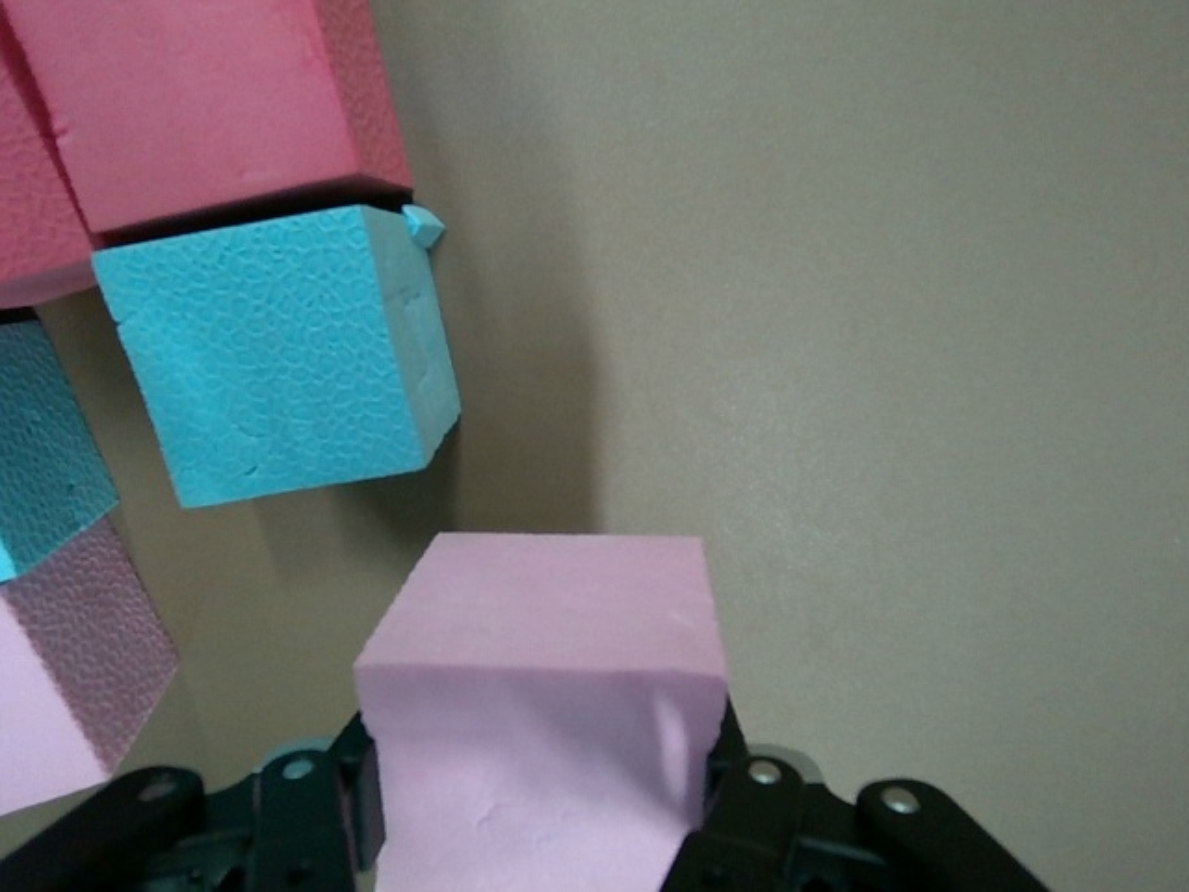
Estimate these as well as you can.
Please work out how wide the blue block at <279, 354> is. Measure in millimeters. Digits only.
75
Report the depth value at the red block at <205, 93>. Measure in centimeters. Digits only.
14.2
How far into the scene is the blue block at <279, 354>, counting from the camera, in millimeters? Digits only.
156
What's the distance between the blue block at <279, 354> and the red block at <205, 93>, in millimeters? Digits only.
53
